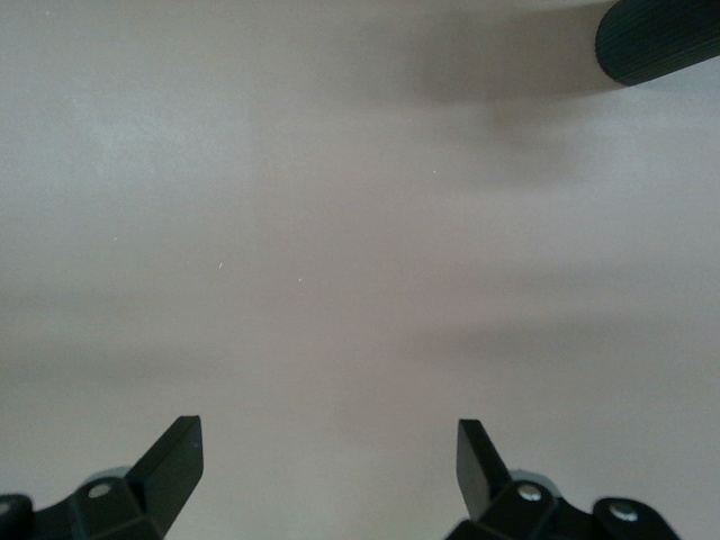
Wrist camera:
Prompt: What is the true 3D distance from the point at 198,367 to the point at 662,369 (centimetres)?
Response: 60.9 cm

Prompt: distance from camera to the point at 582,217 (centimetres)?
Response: 53.2 cm

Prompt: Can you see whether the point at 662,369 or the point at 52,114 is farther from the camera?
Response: The point at 662,369

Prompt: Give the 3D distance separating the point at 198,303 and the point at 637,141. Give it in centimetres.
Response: 56.9 cm

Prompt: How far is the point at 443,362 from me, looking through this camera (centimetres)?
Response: 56.5 cm

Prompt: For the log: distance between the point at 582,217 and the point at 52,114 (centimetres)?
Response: 63.9 cm

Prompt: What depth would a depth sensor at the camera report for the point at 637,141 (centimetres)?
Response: 51.6 cm

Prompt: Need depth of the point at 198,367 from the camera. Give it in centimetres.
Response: 56.0 cm

